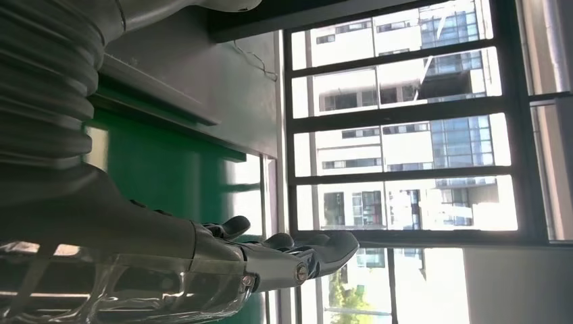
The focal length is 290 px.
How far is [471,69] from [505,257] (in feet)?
2.644

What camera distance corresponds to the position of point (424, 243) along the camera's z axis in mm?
1249

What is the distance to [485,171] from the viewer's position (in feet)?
3.988

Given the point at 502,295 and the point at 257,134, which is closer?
the point at 257,134

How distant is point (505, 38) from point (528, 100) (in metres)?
0.283

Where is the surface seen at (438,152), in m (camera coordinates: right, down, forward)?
(0.674, -0.060, 1.280)

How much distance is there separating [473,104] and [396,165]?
39.8 centimetres

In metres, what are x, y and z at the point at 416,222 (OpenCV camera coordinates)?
(0.590, 0.255, 1.305)

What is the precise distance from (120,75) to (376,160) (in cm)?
124.8

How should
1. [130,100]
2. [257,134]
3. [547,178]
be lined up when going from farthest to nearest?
1. [547,178]
2. [257,134]
3. [130,100]

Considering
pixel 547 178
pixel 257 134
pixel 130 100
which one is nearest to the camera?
pixel 130 100

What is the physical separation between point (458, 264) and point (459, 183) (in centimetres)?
35.3

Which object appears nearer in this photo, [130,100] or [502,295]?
[130,100]

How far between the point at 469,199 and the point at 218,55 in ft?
4.106

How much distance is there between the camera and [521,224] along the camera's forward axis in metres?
1.164

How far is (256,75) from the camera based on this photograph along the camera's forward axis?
517 millimetres

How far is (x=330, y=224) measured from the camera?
1.435 metres

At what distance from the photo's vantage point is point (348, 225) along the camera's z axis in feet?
4.611

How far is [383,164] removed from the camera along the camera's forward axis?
4.440ft

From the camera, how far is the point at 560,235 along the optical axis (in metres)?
1.103

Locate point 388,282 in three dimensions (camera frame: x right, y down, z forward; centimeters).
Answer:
(48.1, 54.8, 135.7)

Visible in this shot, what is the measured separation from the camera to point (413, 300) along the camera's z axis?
1.317 m
